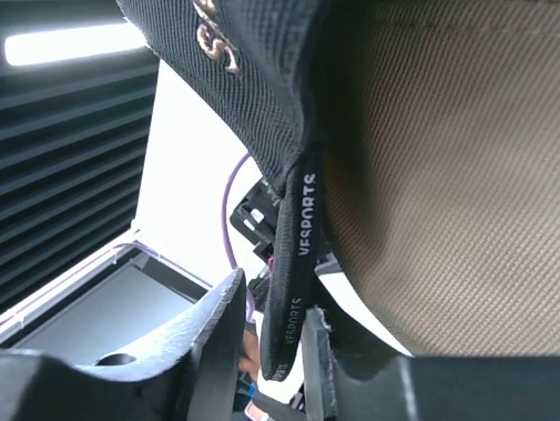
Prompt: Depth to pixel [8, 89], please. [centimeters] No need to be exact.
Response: 191 cm

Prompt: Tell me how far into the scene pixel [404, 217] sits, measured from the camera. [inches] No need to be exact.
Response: 4 in

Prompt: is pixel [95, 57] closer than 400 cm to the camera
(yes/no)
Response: Yes

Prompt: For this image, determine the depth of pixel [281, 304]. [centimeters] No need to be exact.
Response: 12 cm

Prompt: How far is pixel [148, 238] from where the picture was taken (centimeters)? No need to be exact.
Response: 107 cm

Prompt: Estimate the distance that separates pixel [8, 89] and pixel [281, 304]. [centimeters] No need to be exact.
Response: 220 cm

